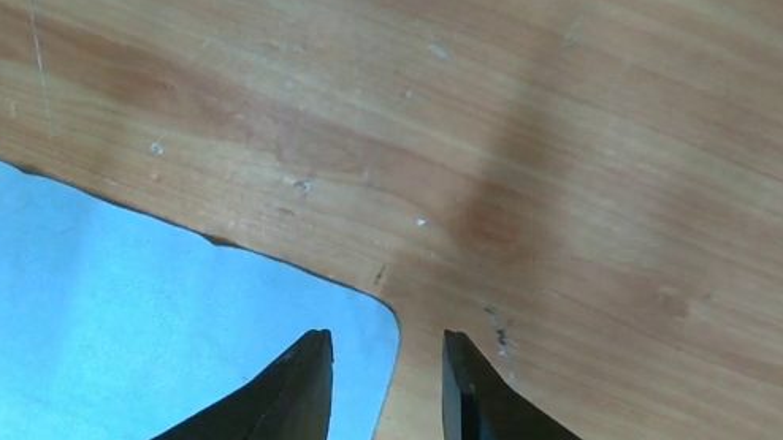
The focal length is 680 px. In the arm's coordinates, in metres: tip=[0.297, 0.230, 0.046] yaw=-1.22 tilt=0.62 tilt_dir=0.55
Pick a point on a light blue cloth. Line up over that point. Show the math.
Light blue cloth: at (99, 322)
Going straight down, the gripper lands at: (404, 308)
Error right in the picture ≈ -0.086 m
Error up in the picture ≈ -0.009 m
Picture right, in the arm's axes = (cos(yaw), sin(yaw)) = (cos(-1.22), sin(-1.22)) = (0.344, -0.939)
Picture up, in the arm's axes = (-sin(yaw), cos(yaw)) = (0.939, 0.344)
Move = error right × picture right + error up × picture up = -0.086 × (0.344, -0.939) + (-0.009) × (0.939, 0.344) = (-0.038, 0.078) m
New position = tip + move = (0.297, 0.230) + (-0.038, 0.078) = (0.259, 0.308) m
Length of the move = √((-0.038)² + 0.078²) = 0.087 m
Lined up already (within 0.02 m)? 0.087 ≥ 0.02, so no
